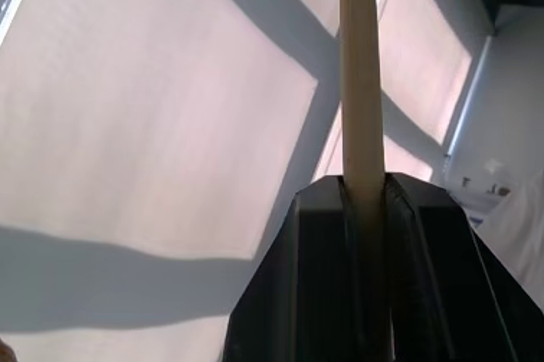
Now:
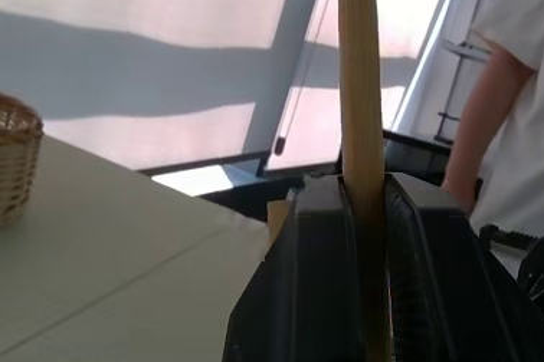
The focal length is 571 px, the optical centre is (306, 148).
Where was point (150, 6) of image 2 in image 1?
[139, 220]
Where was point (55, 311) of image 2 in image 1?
out of view
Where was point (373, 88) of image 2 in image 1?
moved
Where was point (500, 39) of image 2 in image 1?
hidden
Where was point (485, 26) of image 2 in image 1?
hidden
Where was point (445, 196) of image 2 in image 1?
on the gripper
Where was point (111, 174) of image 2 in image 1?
out of view
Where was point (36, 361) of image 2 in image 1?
out of view
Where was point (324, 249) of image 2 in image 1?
on the gripper
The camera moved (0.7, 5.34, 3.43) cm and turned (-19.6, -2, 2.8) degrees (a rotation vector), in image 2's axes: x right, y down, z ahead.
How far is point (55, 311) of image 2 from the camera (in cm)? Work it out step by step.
In image 1: out of view, so can't triangulate
Depth ≈ 43.1 cm
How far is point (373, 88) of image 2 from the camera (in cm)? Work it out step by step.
In image 1: it moved, so can't triangulate
Depth ≈ 9.4 cm
